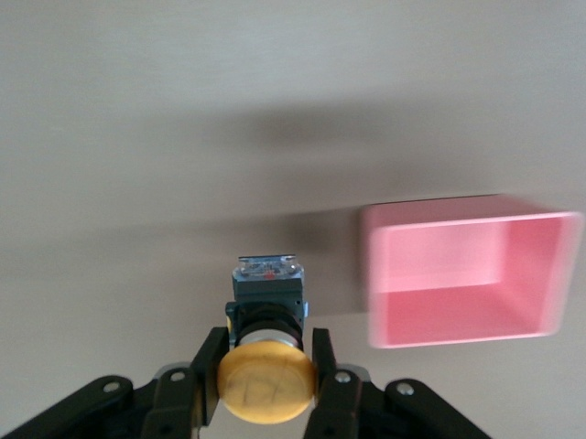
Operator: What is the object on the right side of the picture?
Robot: An open pink bin
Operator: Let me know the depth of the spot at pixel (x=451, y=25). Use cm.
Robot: 26.6 centimeters
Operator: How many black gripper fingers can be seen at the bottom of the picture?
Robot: There are two black gripper fingers.
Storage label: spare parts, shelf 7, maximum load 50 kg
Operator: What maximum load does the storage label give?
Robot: The label gives a maximum load of 50 kg.
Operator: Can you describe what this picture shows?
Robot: A black gripper is at a push button with a round yellow cap, next to an open pink bin on a plain pale surface.
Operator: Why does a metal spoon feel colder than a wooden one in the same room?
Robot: Metal conducts heat away from your hand faster than wood does.
